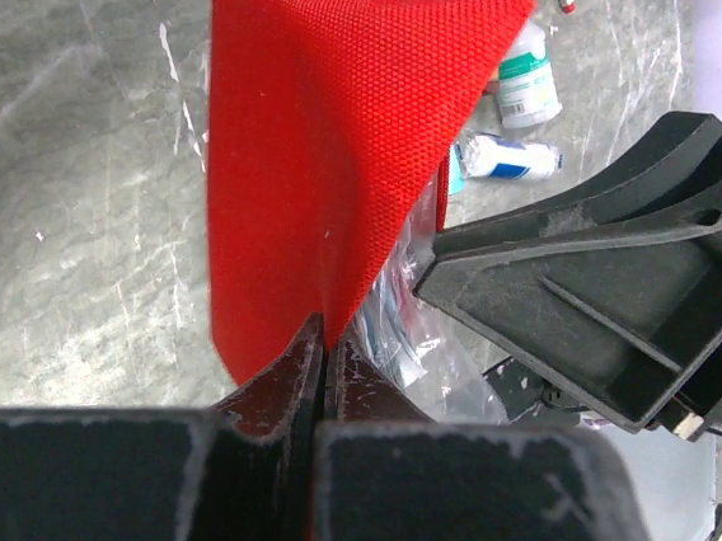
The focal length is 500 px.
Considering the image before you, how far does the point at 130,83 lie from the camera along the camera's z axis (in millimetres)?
263

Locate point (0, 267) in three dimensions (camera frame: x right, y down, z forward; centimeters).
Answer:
(-18.0, -0.2, 24.4)

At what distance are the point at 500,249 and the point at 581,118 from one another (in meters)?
0.404

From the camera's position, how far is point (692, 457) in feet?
2.489

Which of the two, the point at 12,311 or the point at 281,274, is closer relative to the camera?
the point at 281,274

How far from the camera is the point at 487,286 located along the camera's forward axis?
145mm

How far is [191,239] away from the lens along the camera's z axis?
0.963 feet

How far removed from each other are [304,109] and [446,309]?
0.069 meters

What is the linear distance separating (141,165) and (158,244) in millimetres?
45

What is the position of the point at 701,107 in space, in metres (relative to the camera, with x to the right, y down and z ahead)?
(0.422, -0.203, 0.615)

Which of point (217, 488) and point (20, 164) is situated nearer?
point (217, 488)

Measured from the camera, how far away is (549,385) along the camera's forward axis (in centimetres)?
50.9

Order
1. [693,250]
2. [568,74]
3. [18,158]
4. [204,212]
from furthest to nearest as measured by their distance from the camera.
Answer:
[568,74]
[204,212]
[18,158]
[693,250]

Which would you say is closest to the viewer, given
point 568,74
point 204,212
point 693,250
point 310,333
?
point 310,333

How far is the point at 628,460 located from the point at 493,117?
0.493 metres

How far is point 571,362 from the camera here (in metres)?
0.155

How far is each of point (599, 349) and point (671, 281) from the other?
0.029 m

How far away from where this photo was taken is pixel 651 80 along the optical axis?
0.543m

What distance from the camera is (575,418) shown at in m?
0.548

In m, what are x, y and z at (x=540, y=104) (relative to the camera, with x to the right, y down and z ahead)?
(0.139, -0.128, 0.384)

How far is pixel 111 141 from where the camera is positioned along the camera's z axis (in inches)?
10.33

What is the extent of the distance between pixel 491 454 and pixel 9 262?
28.3cm

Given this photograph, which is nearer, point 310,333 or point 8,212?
point 310,333
